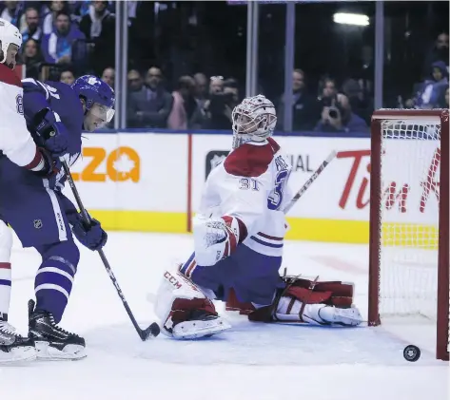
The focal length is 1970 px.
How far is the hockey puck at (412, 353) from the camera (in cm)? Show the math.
Opposite edges: (403, 353), (420, 353)
Physical size ≈ 5.3 cm
Size in the image = 420 - 403 = 17 px
Distance = focal length · physical size / size in the image = 1970 · 5.3 / 17 = 614.2 cm
